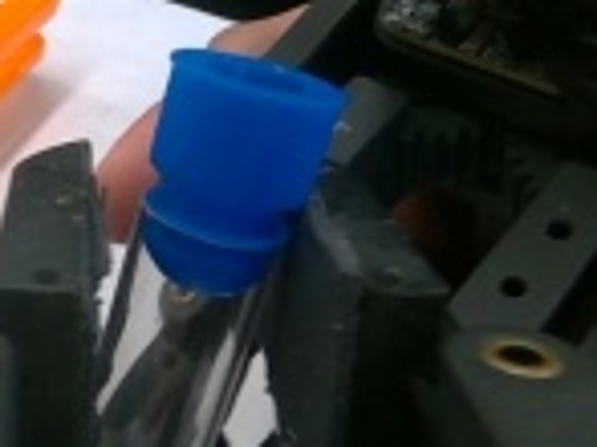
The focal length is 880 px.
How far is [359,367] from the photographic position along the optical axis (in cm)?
8.0

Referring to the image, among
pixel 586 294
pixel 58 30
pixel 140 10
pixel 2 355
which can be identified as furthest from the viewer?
pixel 140 10

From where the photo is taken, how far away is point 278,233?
9.3cm

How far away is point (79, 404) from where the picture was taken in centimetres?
7.6

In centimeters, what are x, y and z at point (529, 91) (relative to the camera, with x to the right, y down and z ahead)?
(2.8, -1.7, 12.3)

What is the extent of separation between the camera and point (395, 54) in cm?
13.6

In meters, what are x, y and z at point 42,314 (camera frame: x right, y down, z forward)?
(-0.022, 0.008, 0.074)

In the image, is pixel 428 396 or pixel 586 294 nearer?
pixel 428 396

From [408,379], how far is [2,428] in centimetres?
3.6

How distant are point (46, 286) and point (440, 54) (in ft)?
0.24

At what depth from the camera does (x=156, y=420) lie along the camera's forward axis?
9.1 cm

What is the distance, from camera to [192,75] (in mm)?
87

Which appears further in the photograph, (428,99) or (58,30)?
(58,30)

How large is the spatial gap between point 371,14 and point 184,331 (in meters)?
0.07

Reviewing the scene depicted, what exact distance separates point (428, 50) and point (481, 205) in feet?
0.08

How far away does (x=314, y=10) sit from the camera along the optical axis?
14.2 centimetres

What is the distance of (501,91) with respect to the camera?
0.411 ft

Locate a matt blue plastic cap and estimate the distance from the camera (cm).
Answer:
(237,164), 8.7 cm
